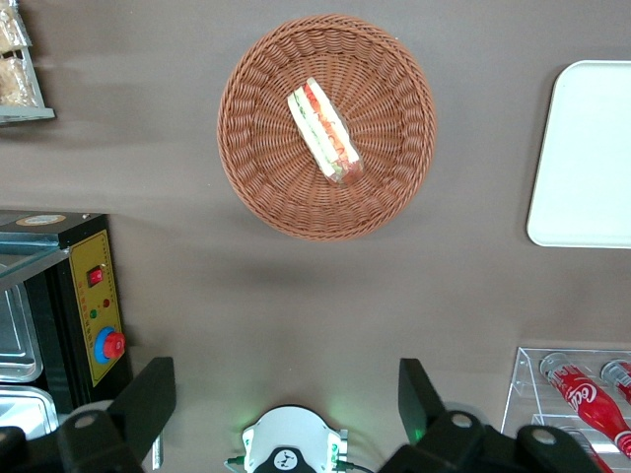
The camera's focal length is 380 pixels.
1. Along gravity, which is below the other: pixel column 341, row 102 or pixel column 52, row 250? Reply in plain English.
Pixel column 341, row 102 is lower.
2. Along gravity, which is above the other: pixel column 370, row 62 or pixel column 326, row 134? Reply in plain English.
Pixel column 326, row 134 is higher.
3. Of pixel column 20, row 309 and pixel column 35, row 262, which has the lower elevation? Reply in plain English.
It's pixel column 20, row 309.
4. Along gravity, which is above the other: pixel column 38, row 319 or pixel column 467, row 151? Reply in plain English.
Pixel column 38, row 319 is higher.
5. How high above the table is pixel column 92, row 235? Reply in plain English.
Its height is 2.0 inches.
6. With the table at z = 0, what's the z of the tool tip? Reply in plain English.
I'd estimate 17.7 inches.
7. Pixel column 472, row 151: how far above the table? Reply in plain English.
It's 0.0 inches up.
